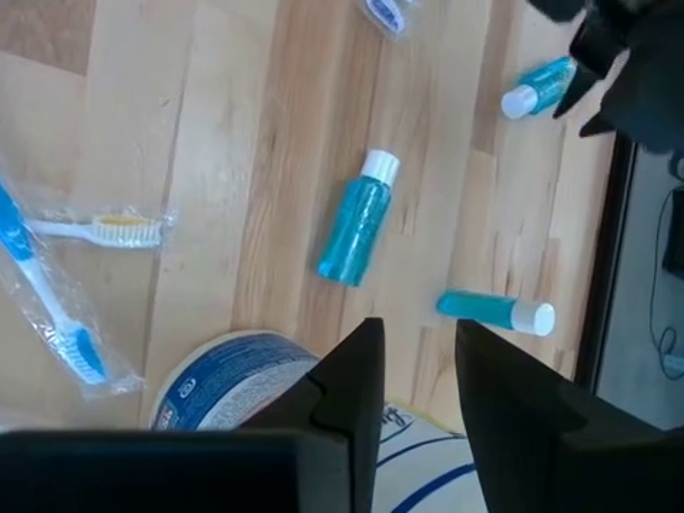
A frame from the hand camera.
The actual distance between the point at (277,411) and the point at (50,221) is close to 20.9 cm.
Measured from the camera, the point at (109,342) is 24.6 cm away.
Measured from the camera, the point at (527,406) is 6.4 cm away.
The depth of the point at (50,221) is 22.6 cm.
